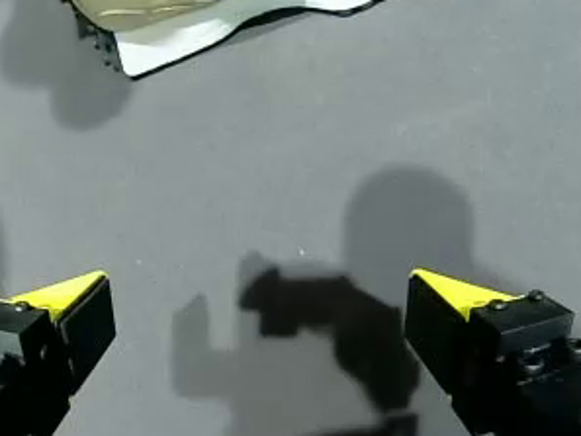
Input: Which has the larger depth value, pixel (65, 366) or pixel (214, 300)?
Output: pixel (214, 300)
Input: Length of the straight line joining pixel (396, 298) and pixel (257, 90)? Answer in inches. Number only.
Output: 5.9
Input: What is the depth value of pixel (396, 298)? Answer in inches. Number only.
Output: 8.9
